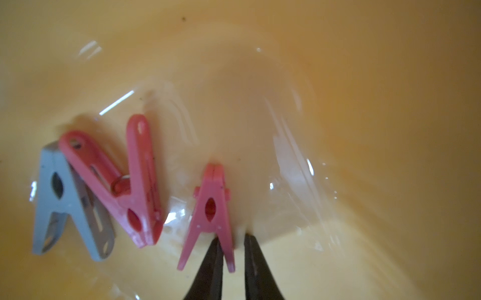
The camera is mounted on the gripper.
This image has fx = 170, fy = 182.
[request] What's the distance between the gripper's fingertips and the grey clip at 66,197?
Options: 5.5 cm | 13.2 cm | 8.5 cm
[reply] 8.5 cm
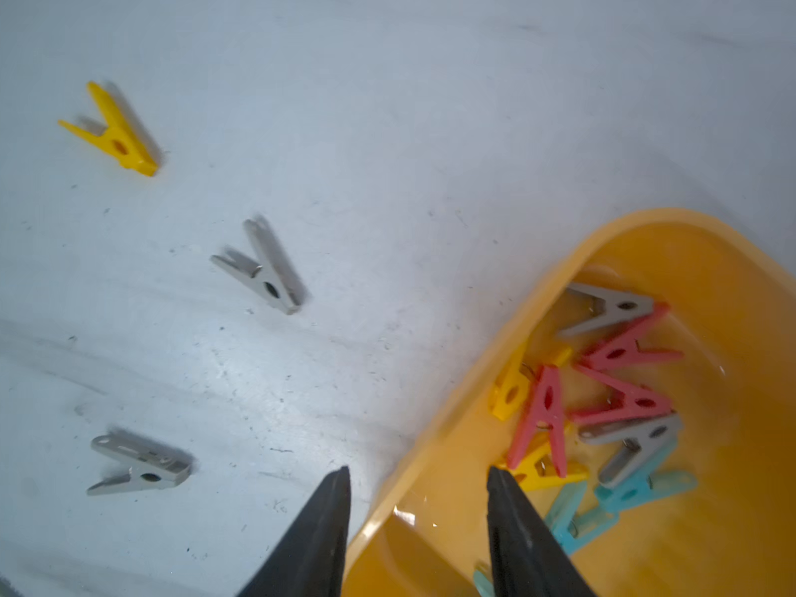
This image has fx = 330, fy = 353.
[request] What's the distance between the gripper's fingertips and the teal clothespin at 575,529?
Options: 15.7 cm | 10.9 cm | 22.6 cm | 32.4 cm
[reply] 15.7 cm
